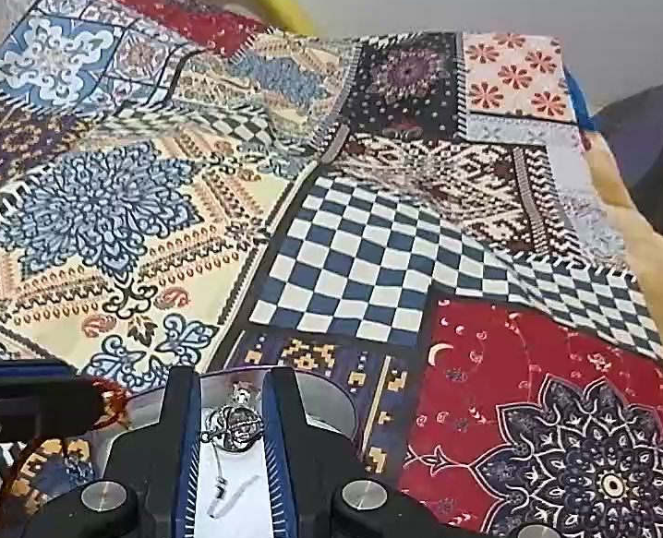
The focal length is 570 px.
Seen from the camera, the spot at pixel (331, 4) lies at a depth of one thousand two hundred ninety millimetres.
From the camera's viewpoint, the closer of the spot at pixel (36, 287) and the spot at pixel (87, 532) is the spot at pixel (87, 532).
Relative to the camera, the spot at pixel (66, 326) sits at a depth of two hundred sixty-one millimetres.
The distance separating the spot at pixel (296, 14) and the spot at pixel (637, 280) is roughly one thousand one hundred forty-eight millimetres.
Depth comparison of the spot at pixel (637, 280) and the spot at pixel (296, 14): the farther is the spot at pixel (296, 14).
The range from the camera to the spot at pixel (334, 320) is two hundred eighty-one millimetres.
